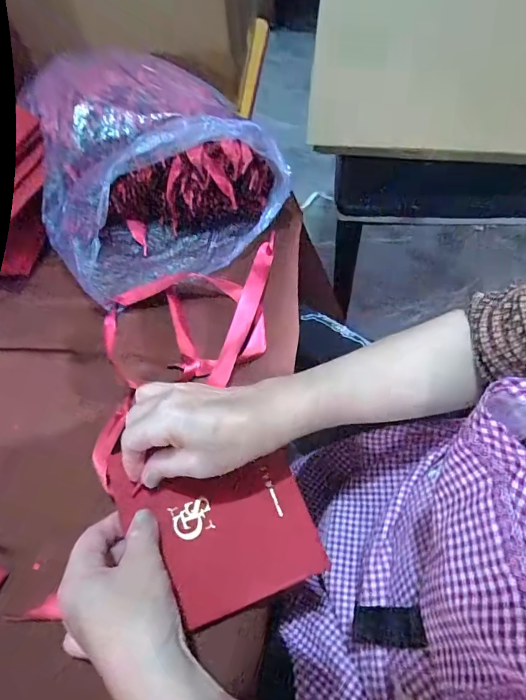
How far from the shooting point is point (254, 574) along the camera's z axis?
1.156 feet

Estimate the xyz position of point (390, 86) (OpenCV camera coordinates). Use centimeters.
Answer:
(18.5, -38.2, 61.5)

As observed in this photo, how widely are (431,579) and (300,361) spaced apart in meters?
0.250

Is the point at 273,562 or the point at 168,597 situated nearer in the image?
the point at 168,597

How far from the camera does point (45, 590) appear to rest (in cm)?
32.8

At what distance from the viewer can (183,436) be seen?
0.295 meters

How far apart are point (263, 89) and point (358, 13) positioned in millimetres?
1247

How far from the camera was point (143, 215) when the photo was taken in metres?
0.498

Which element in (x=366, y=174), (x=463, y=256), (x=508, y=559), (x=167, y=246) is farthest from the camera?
(x=463, y=256)

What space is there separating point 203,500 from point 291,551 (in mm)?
89

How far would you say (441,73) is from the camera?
0.569 m

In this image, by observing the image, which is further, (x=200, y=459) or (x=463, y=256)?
(x=463, y=256)

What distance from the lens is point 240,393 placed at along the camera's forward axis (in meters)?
0.311

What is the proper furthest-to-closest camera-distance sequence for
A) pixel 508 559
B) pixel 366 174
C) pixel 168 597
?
pixel 366 174, pixel 168 597, pixel 508 559

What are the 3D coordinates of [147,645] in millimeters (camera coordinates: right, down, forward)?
(-64, 164, 236)

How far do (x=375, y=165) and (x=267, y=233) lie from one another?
253 mm

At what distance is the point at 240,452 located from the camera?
304 millimetres

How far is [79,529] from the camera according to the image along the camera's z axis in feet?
1.158

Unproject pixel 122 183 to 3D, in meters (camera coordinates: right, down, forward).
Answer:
(-0.158, -0.188, 0.478)

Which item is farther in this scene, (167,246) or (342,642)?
(167,246)

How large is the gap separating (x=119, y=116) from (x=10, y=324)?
252 mm

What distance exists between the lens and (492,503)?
0.740 ft

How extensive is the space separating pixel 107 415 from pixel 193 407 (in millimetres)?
141
